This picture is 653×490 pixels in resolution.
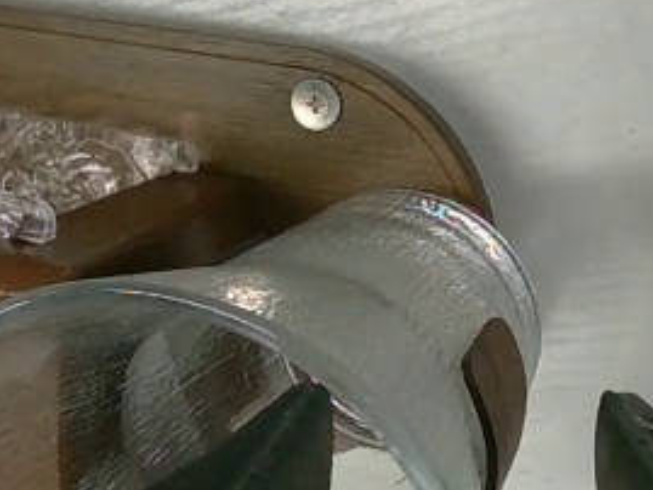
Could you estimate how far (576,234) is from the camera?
0.227 meters

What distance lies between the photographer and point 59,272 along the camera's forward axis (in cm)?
15.4

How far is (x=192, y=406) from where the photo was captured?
0.186 m

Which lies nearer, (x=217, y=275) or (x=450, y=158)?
(x=217, y=275)

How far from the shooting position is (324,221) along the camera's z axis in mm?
194

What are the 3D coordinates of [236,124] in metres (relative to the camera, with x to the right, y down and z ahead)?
(-0.019, -0.027, 0.221)

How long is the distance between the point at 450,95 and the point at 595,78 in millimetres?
35

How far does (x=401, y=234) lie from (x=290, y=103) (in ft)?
0.162

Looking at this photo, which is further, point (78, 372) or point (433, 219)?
point (433, 219)

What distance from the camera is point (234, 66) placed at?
0.217m

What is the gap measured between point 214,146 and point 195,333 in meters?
0.057

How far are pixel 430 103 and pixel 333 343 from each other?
123mm

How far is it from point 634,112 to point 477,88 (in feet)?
0.123

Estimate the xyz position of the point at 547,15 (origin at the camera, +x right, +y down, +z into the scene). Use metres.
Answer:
(0.051, -0.053, 0.218)

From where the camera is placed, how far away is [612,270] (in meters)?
0.226

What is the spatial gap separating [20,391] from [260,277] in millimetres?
41

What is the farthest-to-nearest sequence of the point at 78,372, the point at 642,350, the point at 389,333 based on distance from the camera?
the point at 642,350
the point at 78,372
the point at 389,333

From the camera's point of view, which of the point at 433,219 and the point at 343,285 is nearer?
the point at 343,285

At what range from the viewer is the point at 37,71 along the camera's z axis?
0.234 m

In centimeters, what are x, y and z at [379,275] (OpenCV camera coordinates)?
(0.9, 0.5, 15.7)

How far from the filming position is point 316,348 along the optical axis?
0.116 m

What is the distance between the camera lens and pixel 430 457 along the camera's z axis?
112 mm

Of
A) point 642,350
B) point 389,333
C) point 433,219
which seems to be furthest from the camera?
point 642,350
